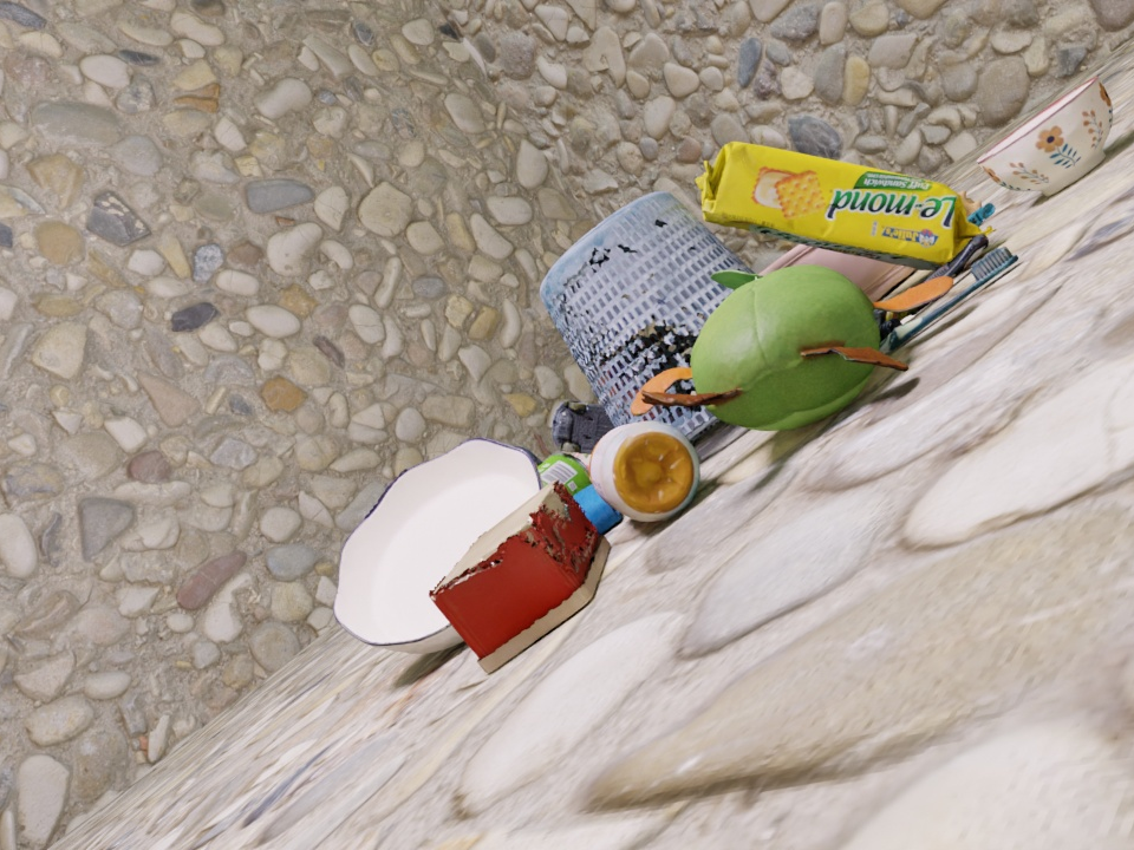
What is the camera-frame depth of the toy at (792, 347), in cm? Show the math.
Edges: (632, 412), (951, 279)
Actual size parallel to the image plane ≈ 22.5 cm
Size in pixels = √((951 − 632)² + (412 − 279)²) = 346 px
Focal length ≈ 1080 px
Distance = focal length × actual size ÷ size in pixels = 1080 × 22.5 ÷ 346 = 70.2 cm
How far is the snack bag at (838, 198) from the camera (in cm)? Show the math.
Edges: (699, 175), (980, 236)
Actual size parallel to the image plane ≈ 24.6 cm
Size in pixels = √((980 − 699)² + (236 − 175)²) = 288 px
Distance = focal length × actual size ÷ size in pixels = 1080 × 24.6 ÷ 288 = 92.2 cm
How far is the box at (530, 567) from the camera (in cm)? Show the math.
Edges: (455, 630), (594, 525)
Actual size parallel to the image plane ≈ 11.7 cm
Size in pixels = √((594 − 455)² + (630 − 525)²) = 174 px
Distance = focal length × actual size ÷ size in pixels = 1080 × 11.7 ÷ 174 = 72.6 cm
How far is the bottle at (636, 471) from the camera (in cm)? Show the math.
Edges: (588, 471), (700, 471)
Actual size parallel to the image plane ≈ 8.2 cm
Size in pixels = 700 − 588 = 112 px
Distance = focal length × actual size ÷ size in pixels = 1080 × 8.2 ÷ 112 = 79.1 cm
